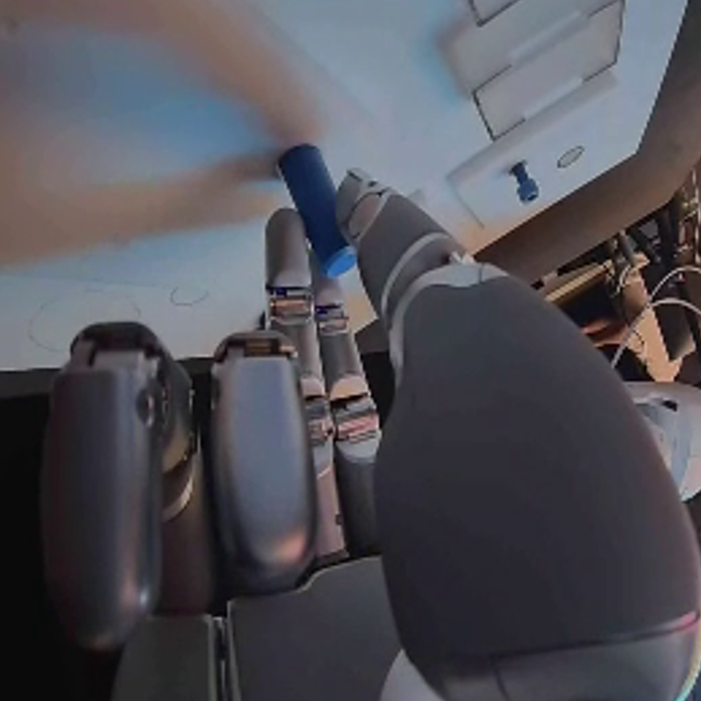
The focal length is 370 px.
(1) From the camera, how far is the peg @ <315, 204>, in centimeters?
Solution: about 13.0 centimeters
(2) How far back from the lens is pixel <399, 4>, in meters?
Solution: about 0.094 meters
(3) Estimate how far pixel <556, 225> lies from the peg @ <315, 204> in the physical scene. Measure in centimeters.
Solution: about 36.7 centimeters
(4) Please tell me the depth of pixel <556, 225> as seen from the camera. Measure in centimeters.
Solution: about 37.9 centimeters
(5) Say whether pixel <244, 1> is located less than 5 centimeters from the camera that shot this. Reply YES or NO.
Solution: NO
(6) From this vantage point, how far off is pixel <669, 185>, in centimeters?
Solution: about 40.6 centimeters
